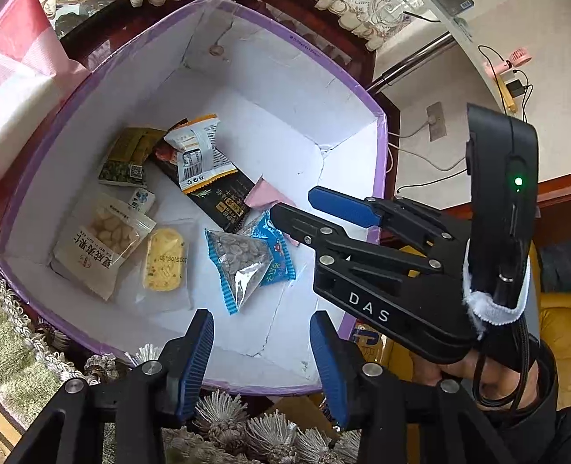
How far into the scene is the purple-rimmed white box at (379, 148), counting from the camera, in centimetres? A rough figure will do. 27 cm
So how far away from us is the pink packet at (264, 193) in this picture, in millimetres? 282 mm
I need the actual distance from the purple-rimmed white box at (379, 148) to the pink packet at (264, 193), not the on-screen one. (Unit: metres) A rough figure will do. 0.13 m
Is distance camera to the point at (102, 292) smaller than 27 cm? Yes
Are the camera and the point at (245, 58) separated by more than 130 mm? Yes
